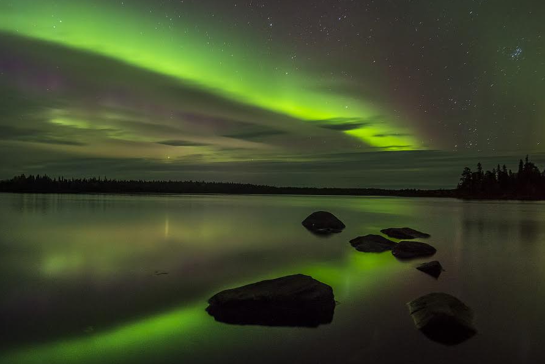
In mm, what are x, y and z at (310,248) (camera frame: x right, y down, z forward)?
(2030, 3665, 19858)

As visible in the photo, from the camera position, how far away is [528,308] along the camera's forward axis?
10563 mm

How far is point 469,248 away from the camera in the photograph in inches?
840

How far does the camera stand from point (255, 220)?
39.4 meters

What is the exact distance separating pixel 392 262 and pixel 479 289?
387cm

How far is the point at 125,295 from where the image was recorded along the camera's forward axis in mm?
10597

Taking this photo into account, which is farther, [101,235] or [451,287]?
[101,235]

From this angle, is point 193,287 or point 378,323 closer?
point 378,323

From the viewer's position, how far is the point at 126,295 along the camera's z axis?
1060 centimetres

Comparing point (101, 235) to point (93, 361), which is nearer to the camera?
point (93, 361)

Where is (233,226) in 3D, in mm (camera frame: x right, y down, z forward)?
(-3722, 4142, 32943)

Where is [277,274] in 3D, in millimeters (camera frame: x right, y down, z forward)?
(145, 3504, 13442)

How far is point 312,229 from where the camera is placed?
29.0 meters

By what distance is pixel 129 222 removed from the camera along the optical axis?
34037mm

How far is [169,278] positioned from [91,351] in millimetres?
6287

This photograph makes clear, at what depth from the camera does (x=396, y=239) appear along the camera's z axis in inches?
897

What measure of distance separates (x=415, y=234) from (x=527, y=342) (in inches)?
616

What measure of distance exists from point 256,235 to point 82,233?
12635 millimetres

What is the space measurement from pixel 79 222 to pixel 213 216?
1659cm

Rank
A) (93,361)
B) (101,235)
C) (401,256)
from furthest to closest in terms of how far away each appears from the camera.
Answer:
(101,235) > (401,256) > (93,361)

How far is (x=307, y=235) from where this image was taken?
25.3 metres

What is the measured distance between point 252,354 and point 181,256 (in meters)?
11.6

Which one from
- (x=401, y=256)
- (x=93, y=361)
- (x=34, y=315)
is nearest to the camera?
(x=93, y=361)
